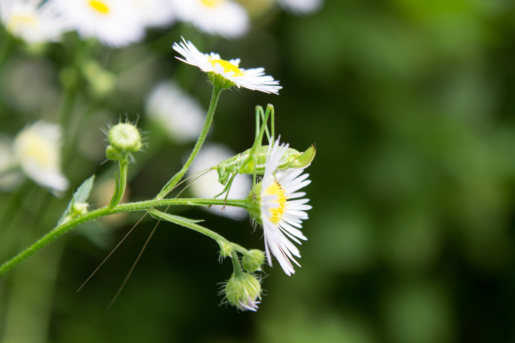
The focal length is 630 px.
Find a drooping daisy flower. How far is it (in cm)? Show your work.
Location: (280, 208)
Edge pixels: (276, 140), (286, 274)
Span in pixels = √((286 - 276)² + (274 - 140)²) = 134 px
Actual span ≈ 1.7 cm
Depth = focal length · actual span / span in pixels = 630 · 1.7 / 134 = 8.0 cm
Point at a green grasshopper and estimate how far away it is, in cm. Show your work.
Location: (259, 155)
Edge pixels: (218, 173), (314, 144)
Span in pixels = √((314 - 218)² + (173 - 144)²) = 100 px
Actual span ≈ 1.4 cm
Depth = focal length · actual span / span in pixels = 630 · 1.4 / 100 = 8.8 cm
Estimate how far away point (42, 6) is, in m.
0.123
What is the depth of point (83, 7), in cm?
12.5
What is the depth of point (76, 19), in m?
0.120
